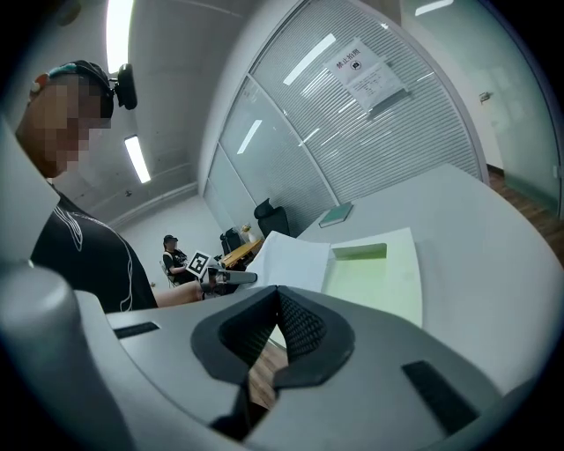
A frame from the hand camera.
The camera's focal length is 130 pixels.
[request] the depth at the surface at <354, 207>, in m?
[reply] 0.816
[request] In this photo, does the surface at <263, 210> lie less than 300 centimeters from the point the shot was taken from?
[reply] yes
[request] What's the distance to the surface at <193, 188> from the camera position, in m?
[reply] 3.377
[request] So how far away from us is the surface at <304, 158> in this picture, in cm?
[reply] 113.1
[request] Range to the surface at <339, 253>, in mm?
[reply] 398
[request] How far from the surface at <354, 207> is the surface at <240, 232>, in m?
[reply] 2.551
